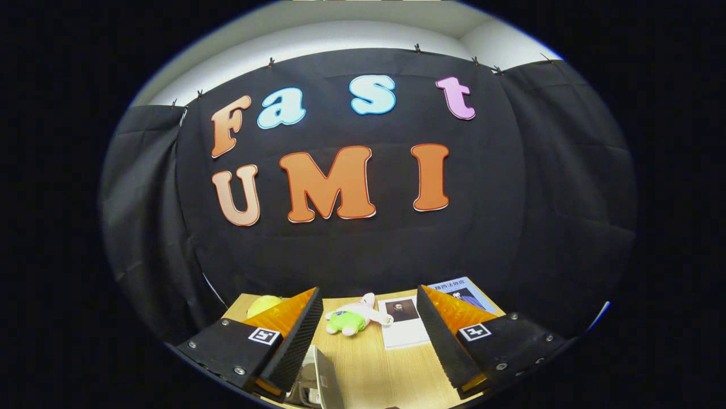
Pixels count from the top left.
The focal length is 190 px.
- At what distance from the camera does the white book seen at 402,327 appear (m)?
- 0.460 meters.
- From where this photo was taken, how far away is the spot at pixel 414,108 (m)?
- 0.678 meters.
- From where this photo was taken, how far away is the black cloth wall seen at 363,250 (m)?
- 0.773 meters.
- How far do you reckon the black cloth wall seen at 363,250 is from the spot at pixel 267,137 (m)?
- 0.714 meters.
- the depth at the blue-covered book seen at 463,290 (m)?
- 0.508 meters.
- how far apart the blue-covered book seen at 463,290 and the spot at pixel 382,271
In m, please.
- 0.380 meters.
